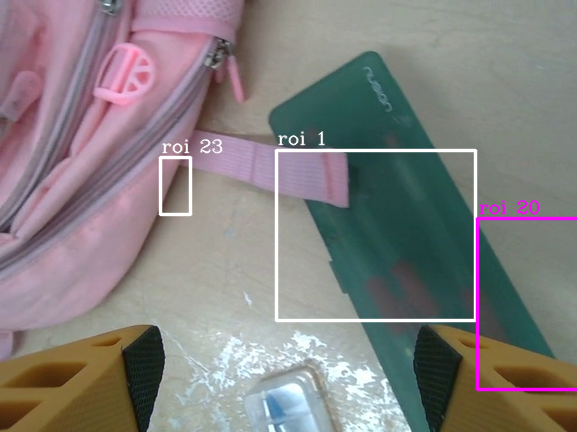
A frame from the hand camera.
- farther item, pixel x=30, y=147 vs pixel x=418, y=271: pixel x=30, y=147
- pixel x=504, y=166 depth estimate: 178 millimeters
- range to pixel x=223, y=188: 235 millimeters
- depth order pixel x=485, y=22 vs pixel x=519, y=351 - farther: pixel x=485, y=22
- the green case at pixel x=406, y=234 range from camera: 170 millimeters
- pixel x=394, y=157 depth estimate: 174 millimeters
